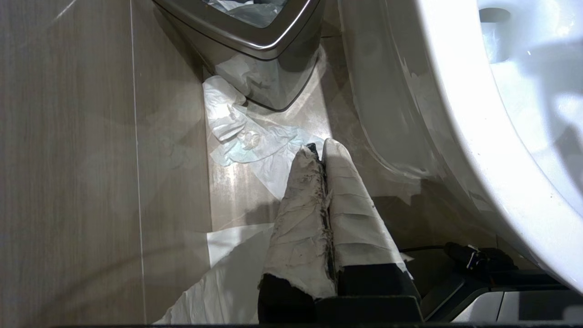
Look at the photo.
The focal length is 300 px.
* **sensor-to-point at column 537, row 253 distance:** 23.3 centimetres
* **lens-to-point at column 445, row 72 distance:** 24.5 centimetres
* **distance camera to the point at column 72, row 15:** 28.1 centimetres
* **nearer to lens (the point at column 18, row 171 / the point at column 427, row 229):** the point at column 18, row 171
